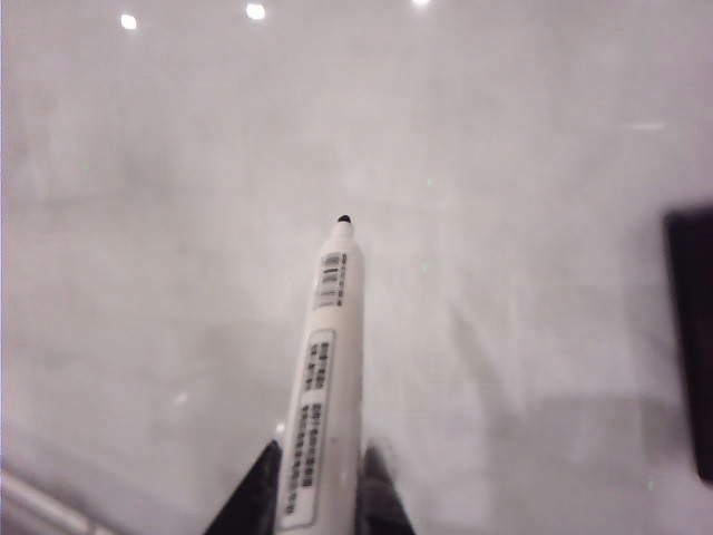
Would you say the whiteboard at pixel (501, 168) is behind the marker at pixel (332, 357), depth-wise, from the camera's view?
yes

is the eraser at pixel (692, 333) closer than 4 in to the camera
no

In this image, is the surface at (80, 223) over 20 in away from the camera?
no

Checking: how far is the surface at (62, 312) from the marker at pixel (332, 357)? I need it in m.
about 0.47 m

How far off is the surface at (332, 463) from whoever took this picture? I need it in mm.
about 91 mm

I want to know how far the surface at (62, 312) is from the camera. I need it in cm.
about 49 cm

